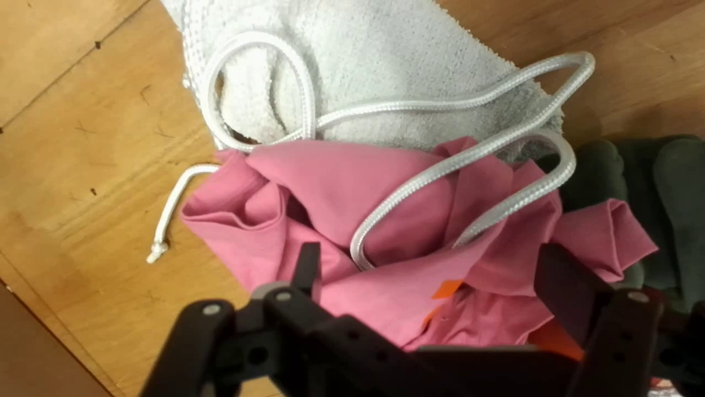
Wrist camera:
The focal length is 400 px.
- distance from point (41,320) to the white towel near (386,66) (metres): 0.423
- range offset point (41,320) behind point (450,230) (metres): 0.196
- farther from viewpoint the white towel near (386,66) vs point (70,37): point (70,37)
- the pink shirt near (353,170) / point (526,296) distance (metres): 0.110
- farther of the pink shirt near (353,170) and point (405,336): point (405,336)
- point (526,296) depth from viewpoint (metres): 0.208
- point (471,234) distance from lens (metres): 0.193
